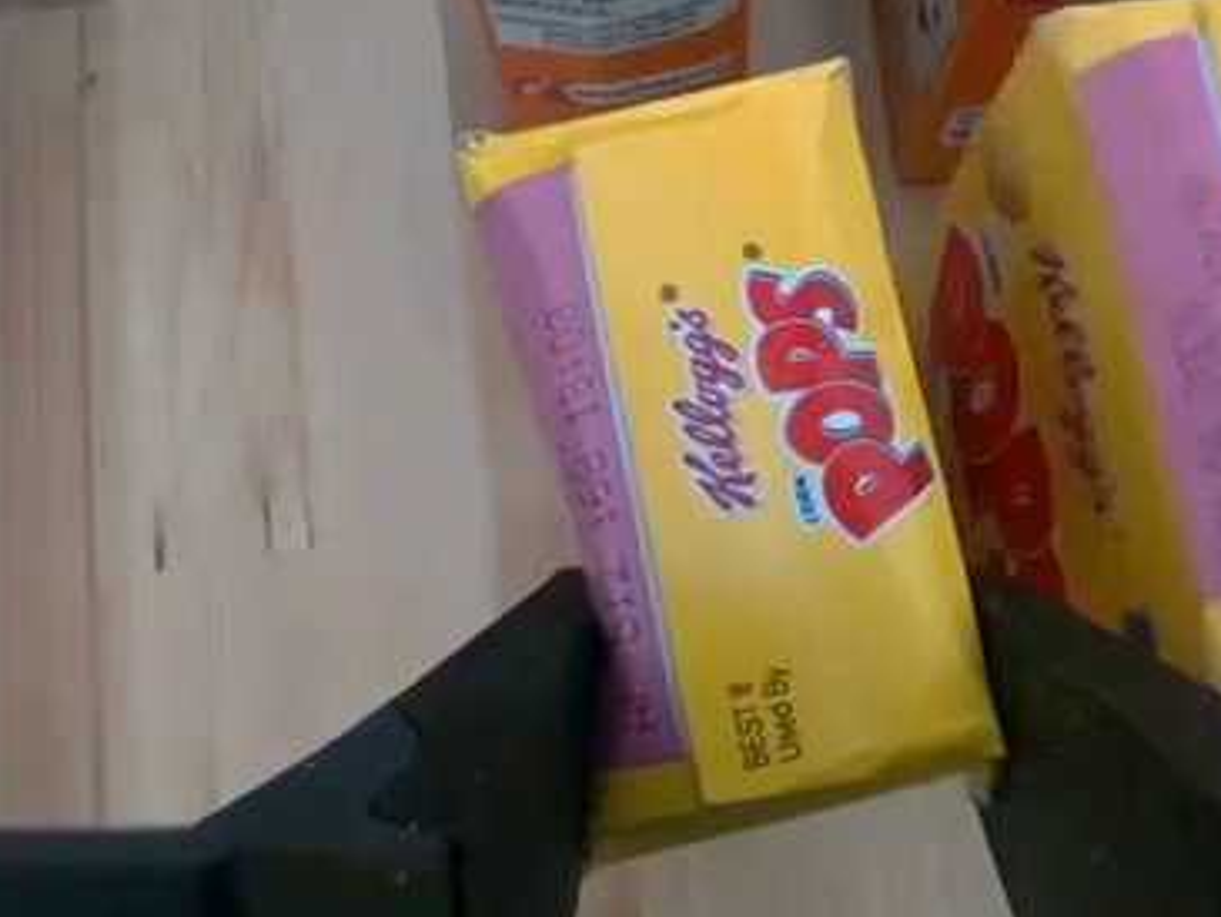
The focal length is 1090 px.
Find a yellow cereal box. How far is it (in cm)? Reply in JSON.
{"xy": [740, 446], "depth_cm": 9.4}
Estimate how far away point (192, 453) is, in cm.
26.5
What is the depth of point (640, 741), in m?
0.09
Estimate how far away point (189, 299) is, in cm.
27.5
